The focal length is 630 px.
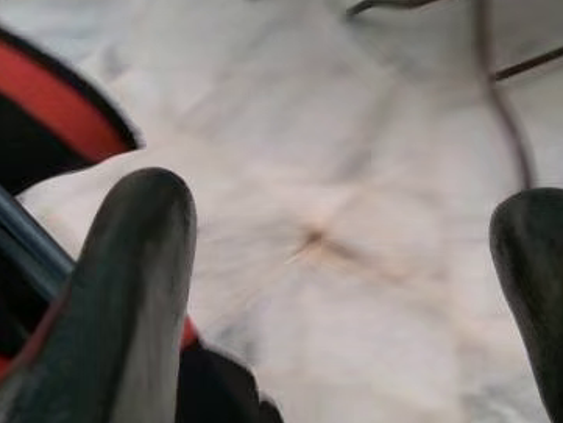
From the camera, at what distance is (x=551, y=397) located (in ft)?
0.271

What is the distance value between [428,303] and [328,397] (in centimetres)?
19.5

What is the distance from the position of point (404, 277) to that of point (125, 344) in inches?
33.67

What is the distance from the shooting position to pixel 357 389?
31.69 inches

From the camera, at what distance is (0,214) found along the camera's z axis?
0.167 m

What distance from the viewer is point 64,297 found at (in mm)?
68

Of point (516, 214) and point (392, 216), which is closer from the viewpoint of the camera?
point (516, 214)

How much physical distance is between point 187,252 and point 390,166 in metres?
0.934

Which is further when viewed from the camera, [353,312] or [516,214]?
[353,312]

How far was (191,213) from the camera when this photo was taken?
0.329 feet

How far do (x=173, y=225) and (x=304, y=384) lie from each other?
76.2 cm

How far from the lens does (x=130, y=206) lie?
0.271 ft

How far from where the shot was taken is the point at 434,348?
2.726ft

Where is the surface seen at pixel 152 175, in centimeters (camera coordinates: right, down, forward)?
(-1.9, -0.5, 9.4)

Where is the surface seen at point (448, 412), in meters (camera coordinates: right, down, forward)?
(0.213, 0.257, 0.781)

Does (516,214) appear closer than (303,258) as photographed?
Yes

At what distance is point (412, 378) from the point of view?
2.655 feet

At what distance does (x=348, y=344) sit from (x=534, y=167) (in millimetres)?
425

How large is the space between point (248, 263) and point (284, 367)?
0.169 m

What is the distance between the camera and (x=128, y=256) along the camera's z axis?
0.072 metres

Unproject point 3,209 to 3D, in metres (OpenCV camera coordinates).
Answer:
(-0.075, 0.000, 0.167)
